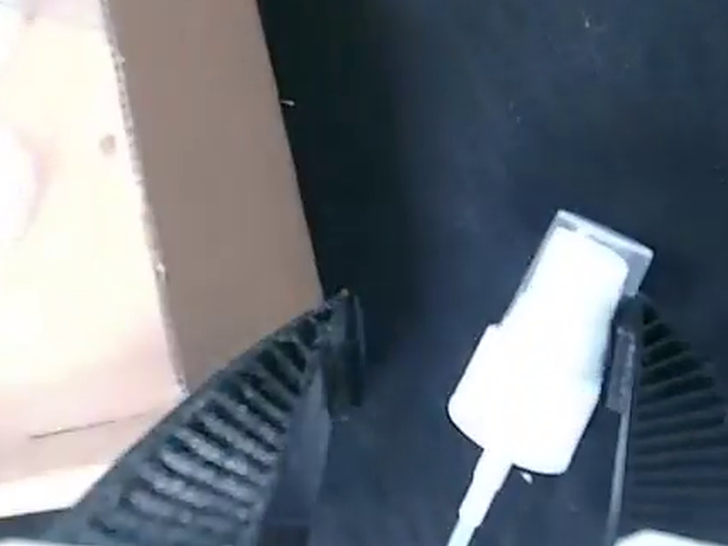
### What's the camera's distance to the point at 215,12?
13.7 cm.

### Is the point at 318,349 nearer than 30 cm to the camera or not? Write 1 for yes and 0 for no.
1

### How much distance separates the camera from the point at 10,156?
18.6 cm.

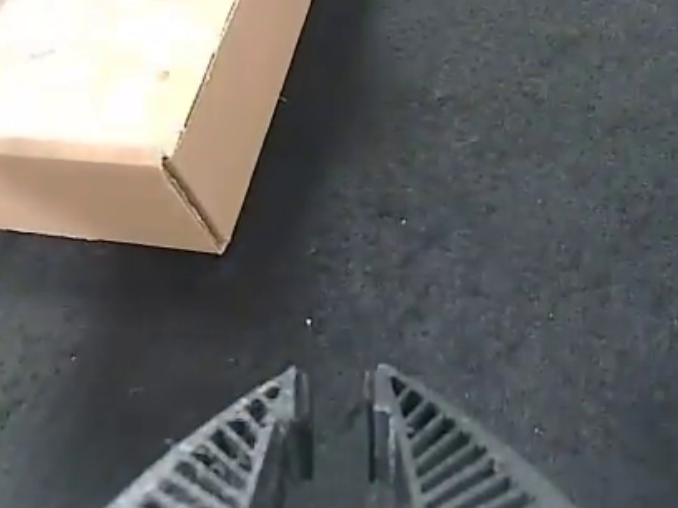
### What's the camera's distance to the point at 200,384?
22.1 cm.

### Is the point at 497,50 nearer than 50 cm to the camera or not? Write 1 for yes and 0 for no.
1

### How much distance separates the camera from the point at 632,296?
20.2 cm.

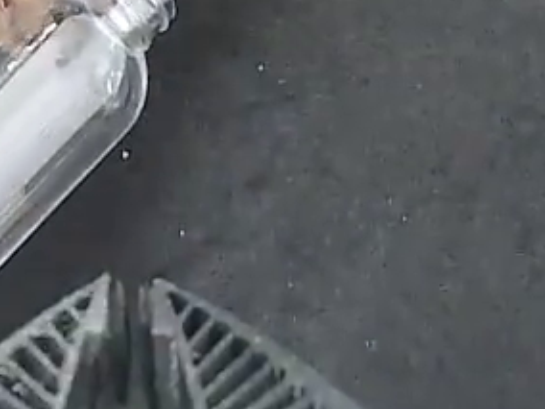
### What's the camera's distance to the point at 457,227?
21.1 cm.

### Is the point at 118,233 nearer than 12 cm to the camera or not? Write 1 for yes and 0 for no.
0

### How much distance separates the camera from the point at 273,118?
21.9 cm.

